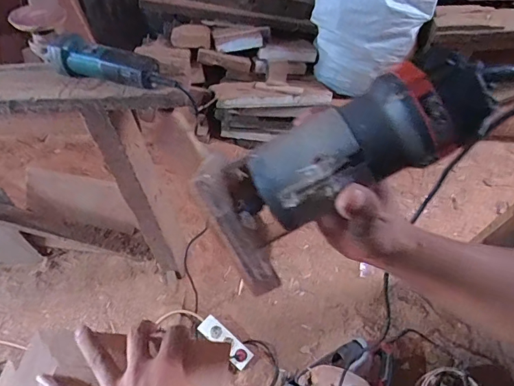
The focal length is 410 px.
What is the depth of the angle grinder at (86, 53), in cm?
78.3
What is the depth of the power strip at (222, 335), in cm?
131.9
